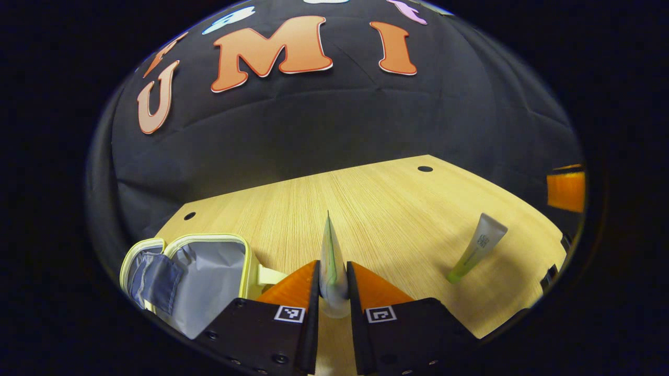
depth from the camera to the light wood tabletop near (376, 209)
35.7 centimetres

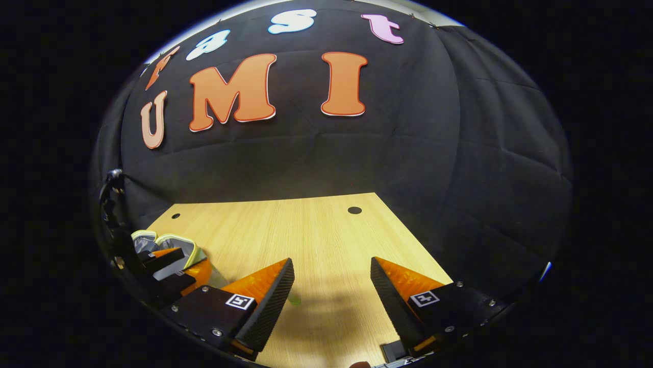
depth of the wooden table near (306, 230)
53.1 centimetres

